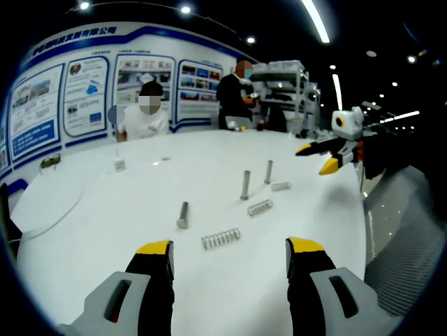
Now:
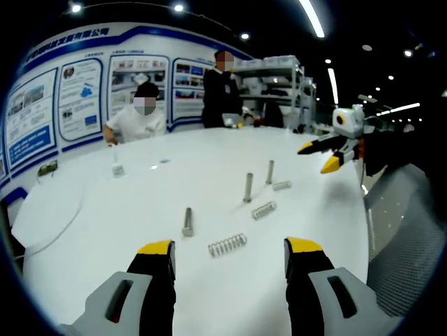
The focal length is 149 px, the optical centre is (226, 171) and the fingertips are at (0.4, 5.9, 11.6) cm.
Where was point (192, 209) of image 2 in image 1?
[188, 203]
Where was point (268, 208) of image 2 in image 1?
[264, 206]
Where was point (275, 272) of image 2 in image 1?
[275, 271]
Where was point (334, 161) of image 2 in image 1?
[333, 162]
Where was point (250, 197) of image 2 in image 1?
[247, 195]
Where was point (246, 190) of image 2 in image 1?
[244, 188]
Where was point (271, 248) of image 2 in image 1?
[266, 244]
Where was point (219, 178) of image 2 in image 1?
[218, 176]
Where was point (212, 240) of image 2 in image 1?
[206, 233]
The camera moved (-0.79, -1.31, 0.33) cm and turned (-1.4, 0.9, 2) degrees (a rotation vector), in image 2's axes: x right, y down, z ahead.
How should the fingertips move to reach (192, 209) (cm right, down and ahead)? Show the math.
Same point in image 1: (188, 203)
Lens distortion: small
Corrected for the turn = (188, 203) rotated by (1.4, -0.9, -2) degrees = (187, 201)
Shift in y = 201 - 209 = -8 px, too small to triangulate
Depth ≈ 25.9 cm
Right of the camera ≈ -6.3 cm
Down from the camera ≈ 6.8 cm
Offset = (right, down, depth) - fingertips = (-6.3, 6.8, 25.9) - (0.4, 5.9, 11.6) = (-6.7, 0.9, 14.3) cm
Between the fingers? no
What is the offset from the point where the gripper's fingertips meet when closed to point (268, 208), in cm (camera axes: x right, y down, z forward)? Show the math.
Same point in image 1: (264, 206)
Lens distortion: small
Corrected for the turn = (264, 206) rotated by (1.4, -0.9, -2) degrees = (262, 201)
Shift in y = 201 - 208 = -7 px, too small to triangulate
Depth ≈ 25.1 cm
Right of the camera ≈ 7.4 cm
Down from the camera ≈ 6.5 cm
Offset = (right, down, depth) - fingertips = (7.4, 6.5, 25.1) - (0.4, 5.9, 11.6) = (7.0, 0.6, 13.5) cm
Between the fingers? no
